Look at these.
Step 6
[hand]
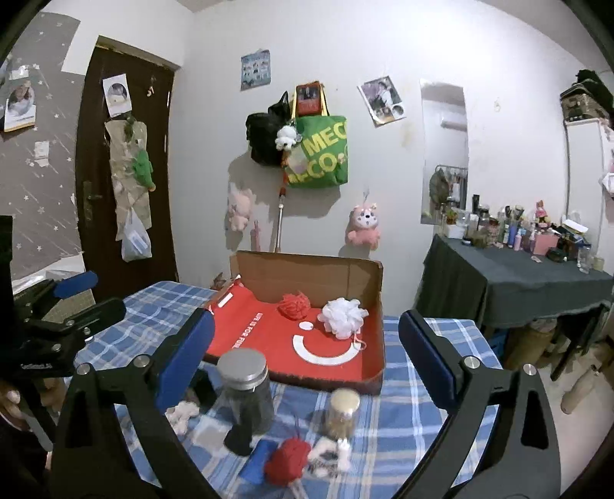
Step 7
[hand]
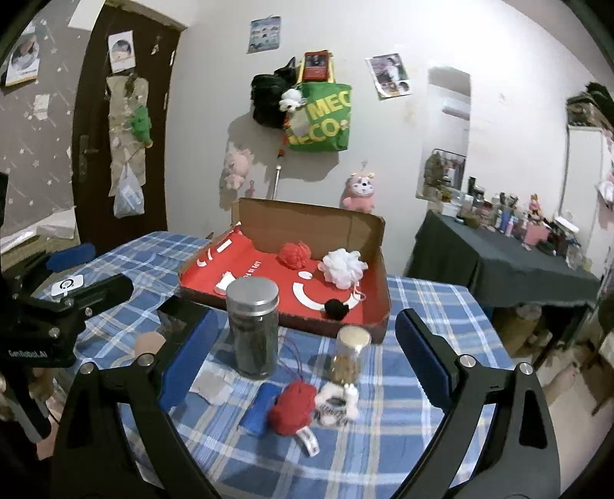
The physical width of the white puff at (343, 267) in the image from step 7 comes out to 9.4 cm.
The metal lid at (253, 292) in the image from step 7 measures 5.4 cm across.
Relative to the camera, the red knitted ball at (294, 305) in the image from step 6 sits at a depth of 52.1 cm.
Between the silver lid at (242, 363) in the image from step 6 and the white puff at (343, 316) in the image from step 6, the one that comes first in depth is the silver lid.
